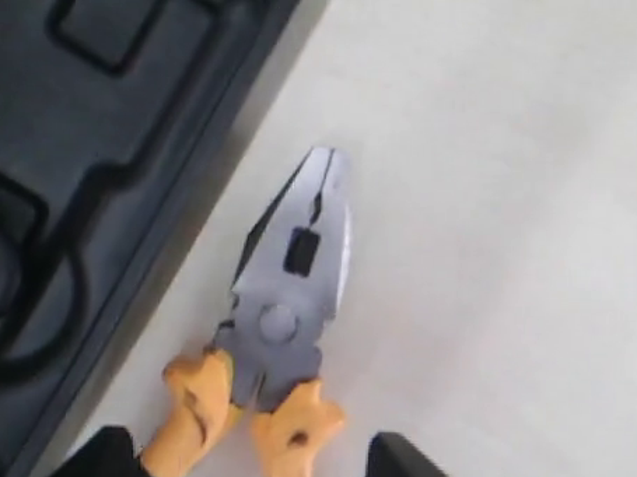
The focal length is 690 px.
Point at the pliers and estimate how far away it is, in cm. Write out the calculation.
Pixel: (289, 301)
Opposite edges: (166, 383), (344, 423)
Apparent span = √((344 - 166)² + (423 - 383)²) = 182 px
Real span ≈ 4.4 cm
Depth = focal length · real span / apparent span = 690 · 4.4 / 182 = 16.7 cm
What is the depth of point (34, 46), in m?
0.157
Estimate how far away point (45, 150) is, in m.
0.161
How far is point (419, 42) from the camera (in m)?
0.170
